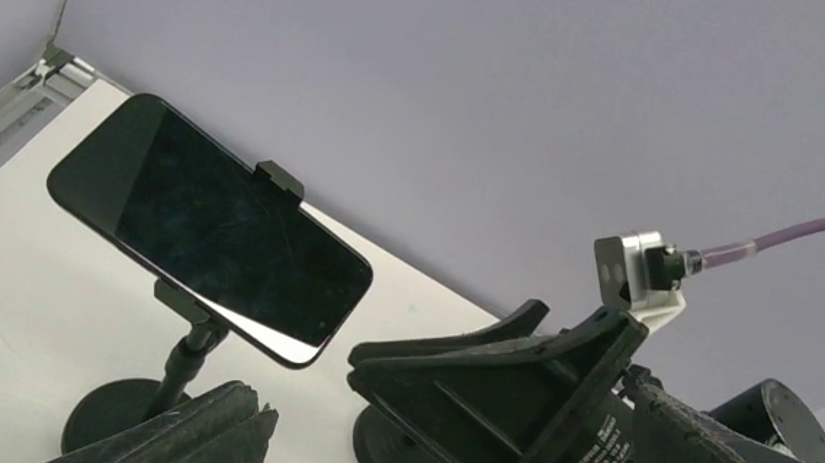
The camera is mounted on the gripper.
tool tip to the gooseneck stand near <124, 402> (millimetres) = 449
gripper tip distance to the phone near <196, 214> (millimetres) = 199
